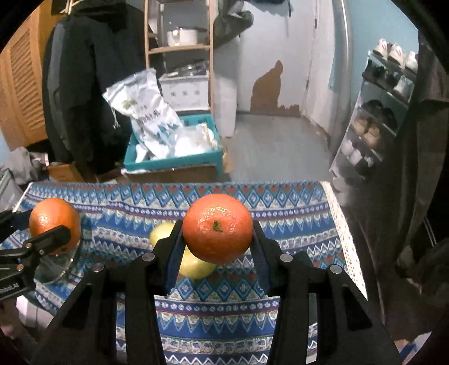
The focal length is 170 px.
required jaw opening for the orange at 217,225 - 4 centimetres.
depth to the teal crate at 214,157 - 58 centimetres.
